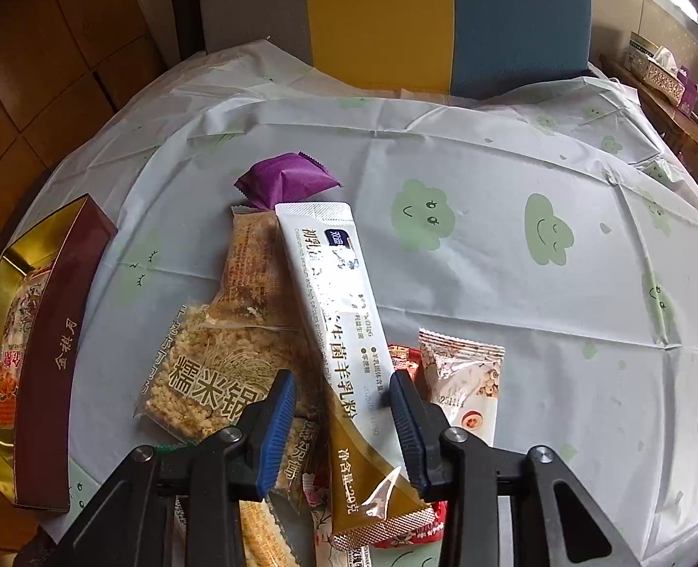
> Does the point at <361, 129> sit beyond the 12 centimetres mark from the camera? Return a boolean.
True
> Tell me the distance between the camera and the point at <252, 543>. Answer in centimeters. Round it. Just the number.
8
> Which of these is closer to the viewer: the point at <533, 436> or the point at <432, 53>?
point at <533, 436>
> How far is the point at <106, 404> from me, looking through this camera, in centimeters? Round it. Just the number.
15
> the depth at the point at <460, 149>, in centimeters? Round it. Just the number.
23
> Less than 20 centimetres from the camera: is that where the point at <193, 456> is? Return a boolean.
True
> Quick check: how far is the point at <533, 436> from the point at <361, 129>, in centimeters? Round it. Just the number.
27
